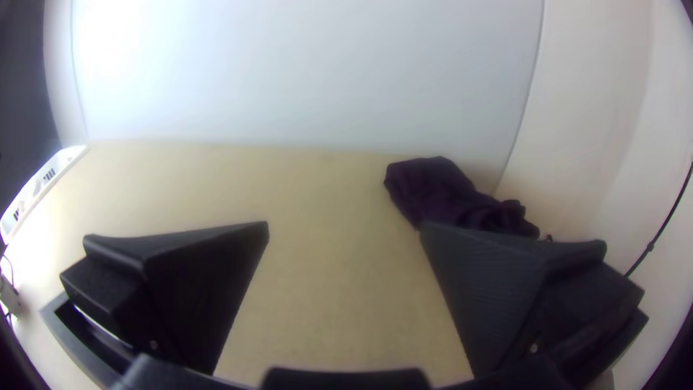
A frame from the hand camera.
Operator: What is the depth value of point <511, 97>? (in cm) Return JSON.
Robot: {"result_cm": 62.4}
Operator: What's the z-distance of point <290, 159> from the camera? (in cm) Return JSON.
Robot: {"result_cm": 55.1}
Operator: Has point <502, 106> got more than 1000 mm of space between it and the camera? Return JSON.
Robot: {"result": false}
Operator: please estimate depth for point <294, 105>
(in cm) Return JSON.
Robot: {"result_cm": 63.7}
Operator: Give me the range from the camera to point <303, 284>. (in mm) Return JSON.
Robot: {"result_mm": 295}
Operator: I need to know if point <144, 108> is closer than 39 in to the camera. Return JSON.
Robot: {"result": true}
